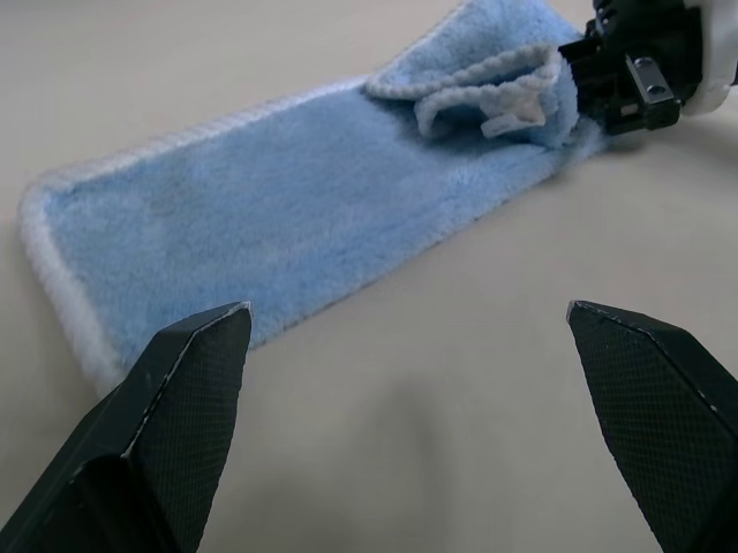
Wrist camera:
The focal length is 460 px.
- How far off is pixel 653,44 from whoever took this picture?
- 8.1 inches
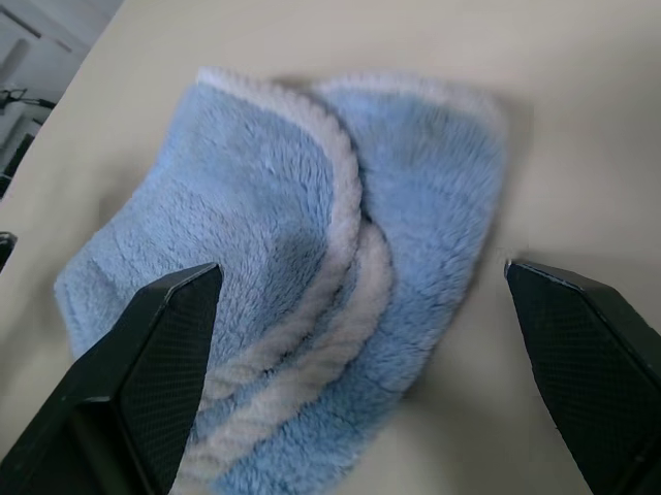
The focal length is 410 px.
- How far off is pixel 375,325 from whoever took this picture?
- 3.9 inches
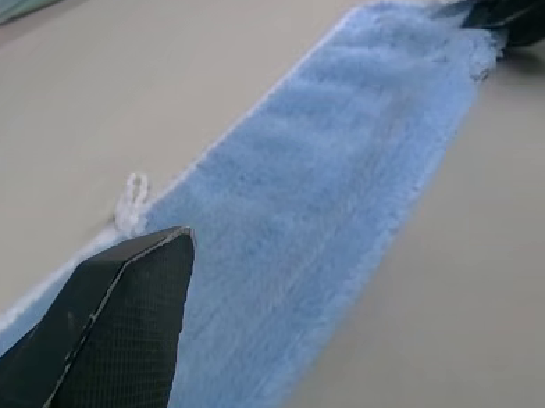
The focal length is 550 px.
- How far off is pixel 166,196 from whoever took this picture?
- 10.2 inches
